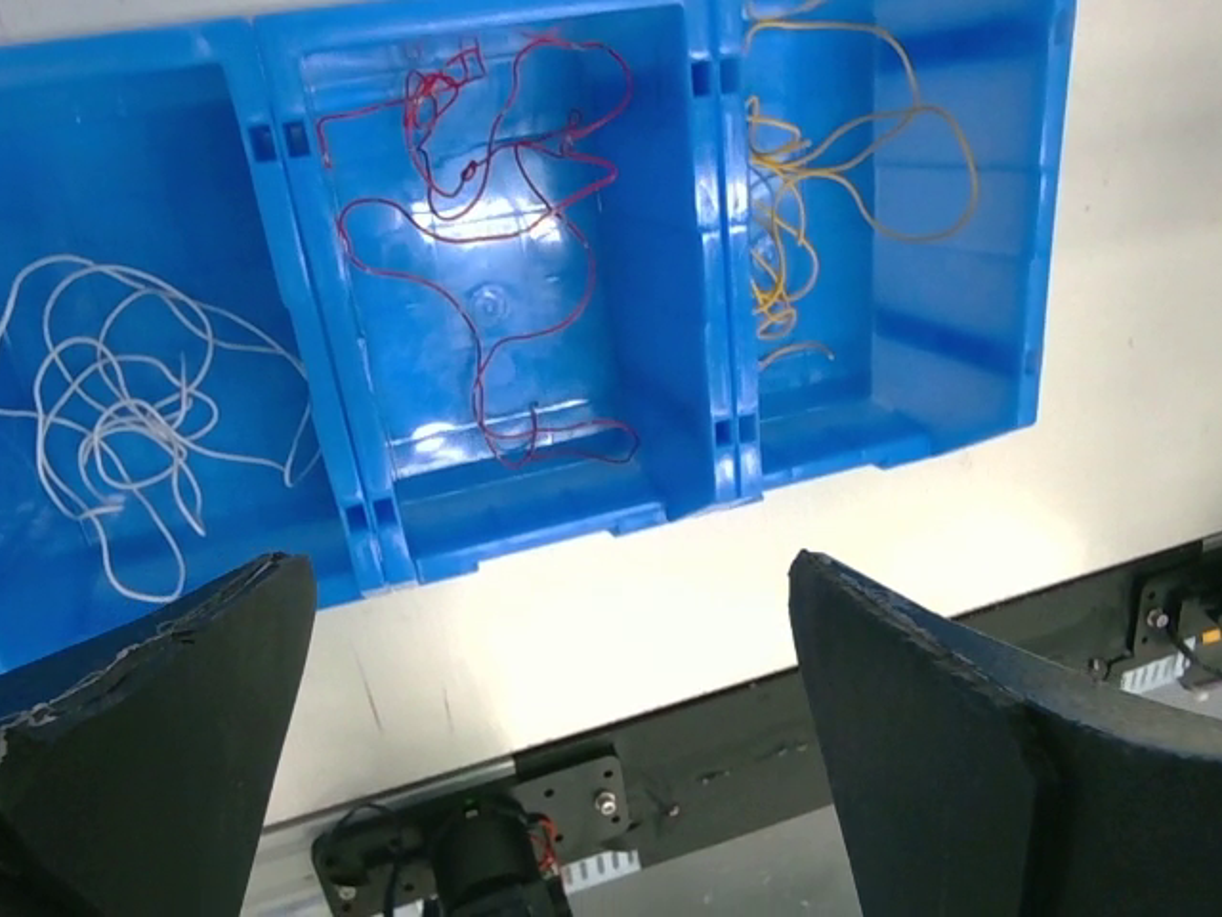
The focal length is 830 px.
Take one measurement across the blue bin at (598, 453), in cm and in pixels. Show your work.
Real span ≈ 15.0 cm
Edge pixels: (316, 301), (723, 263)
Span in the image = √((723 − 316)² + (301 − 263)²) = 409 px
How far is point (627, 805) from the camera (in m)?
0.547
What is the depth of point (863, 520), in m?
0.520
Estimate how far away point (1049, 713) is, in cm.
7.4
